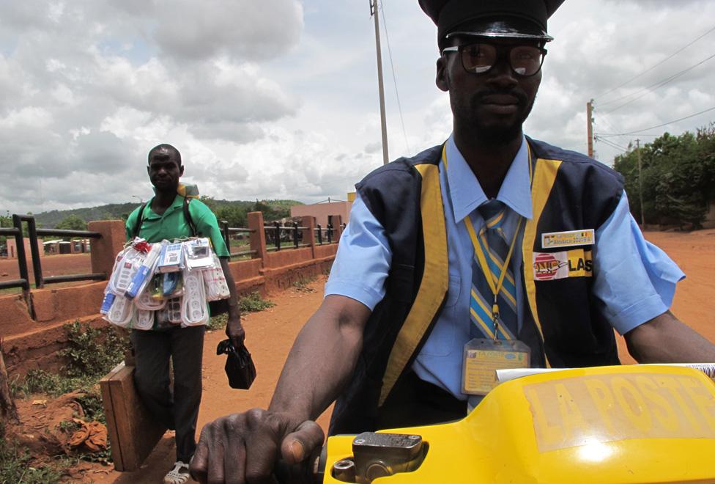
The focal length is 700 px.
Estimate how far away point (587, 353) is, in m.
0.969
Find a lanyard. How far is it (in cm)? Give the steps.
Location: (483, 257)
Edges: (445, 145), (496, 339)
Apparent span = sqrt((496 - 445)**2 + (339 - 145)**2) = 201 px
Physical span ~ 27.7 cm
Depth = focal length * physical span / apparent span = 700 * 27.7 / 201 = 96.5 cm
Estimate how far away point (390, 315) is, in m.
0.970
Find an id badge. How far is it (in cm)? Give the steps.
Location: (490, 362)
Edges: (461, 379), (524, 343)
Apparent span = sqrt((524 - 461)**2 + (379 - 343)**2) = 73 px
Physical span ~ 9.7 cm
Depth = focal length * physical span / apparent span = 700 * 9.7 / 73 = 93.0 cm
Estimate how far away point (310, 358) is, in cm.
87.3
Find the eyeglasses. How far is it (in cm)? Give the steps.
Location: (491, 56)
Edges: (442, 54), (543, 60)
Apparent span = sqrt((543 - 442)**2 + (60 - 54)**2) = 101 px
Physical span ~ 14.0 cm
Depth = focal length * physical span / apparent span = 700 * 14.0 / 101 = 97.0 cm
